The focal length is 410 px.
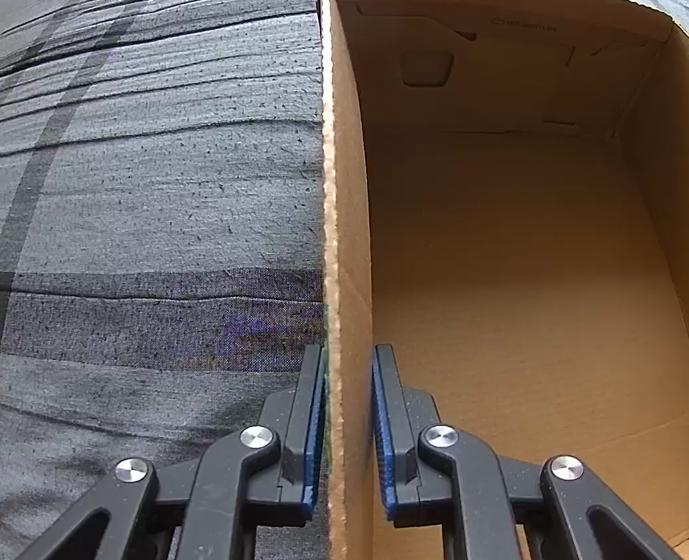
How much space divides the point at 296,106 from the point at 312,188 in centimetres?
7.0

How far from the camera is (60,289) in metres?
0.20

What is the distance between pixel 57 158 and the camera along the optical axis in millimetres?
236

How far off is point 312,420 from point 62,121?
313mm

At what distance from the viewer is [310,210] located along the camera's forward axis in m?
0.22

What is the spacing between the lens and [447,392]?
0.18 metres

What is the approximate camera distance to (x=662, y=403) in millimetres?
171

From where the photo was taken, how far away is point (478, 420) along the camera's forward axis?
175mm

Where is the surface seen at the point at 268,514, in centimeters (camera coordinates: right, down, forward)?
(-1.5, 4.7, 7.1)

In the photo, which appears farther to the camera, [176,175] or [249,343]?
[176,175]

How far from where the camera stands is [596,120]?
0.23 meters

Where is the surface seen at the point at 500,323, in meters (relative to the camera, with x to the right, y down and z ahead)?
(0.078, 0.022, 0.193)

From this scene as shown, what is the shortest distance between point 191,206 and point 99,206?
2.59 inches

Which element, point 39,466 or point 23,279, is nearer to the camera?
point 39,466

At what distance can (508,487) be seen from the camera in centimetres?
7.1

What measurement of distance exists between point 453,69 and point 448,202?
0.254ft

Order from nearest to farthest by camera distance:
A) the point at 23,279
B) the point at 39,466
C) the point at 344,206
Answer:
the point at 344,206, the point at 39,466, the point at 23,279

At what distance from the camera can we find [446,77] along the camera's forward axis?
0.21 m

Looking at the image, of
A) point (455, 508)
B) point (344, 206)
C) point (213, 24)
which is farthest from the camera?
point (213, 24)

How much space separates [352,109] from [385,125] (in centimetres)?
9.6

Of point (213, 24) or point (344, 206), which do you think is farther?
point (213, 24)

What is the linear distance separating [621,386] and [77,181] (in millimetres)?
355

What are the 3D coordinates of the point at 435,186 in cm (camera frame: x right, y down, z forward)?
(5.2, -5.3, 22.5)
